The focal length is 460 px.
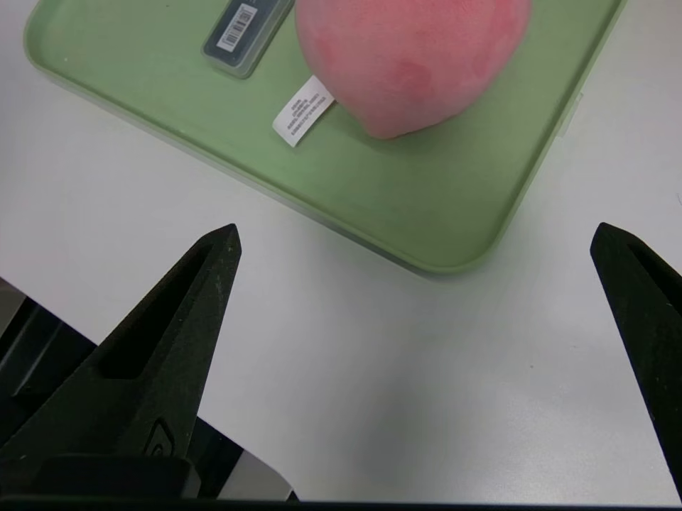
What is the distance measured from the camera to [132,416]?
0.236ft

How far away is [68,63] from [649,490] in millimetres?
468

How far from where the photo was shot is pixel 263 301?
0.29 meters

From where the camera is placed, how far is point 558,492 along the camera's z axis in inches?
9.13

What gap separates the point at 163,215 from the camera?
0.32 meters

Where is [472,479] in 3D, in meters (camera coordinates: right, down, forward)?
(0.071, 0.122, 0.243)

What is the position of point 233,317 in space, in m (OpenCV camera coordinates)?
(-0.067, 0.039, 0.294)

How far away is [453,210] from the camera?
27.0 cm

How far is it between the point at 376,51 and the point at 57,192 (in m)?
0.26

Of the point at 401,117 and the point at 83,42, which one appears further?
the point at 83,42

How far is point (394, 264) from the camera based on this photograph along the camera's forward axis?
0.28 m

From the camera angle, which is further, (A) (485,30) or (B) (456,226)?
(B) (456,226)

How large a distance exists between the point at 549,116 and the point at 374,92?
0.360 ft

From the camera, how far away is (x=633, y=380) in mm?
232

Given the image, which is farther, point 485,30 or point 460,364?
point 460,364

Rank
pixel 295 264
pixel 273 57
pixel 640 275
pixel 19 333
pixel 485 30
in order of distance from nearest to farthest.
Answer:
pixel 640 275, pixel 485 30, pixel 295 264, pixel 273 57, pixel 19 333

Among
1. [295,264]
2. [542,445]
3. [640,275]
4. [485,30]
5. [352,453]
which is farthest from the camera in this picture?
[295,264]

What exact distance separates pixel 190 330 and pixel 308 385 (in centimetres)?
19.2

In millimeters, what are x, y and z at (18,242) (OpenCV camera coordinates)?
(-229, -9, 344)

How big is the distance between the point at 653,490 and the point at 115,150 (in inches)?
15.38

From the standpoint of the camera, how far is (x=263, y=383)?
28.2 centimetres

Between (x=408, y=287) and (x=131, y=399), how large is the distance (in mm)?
209

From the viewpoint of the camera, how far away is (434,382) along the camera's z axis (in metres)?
0.26
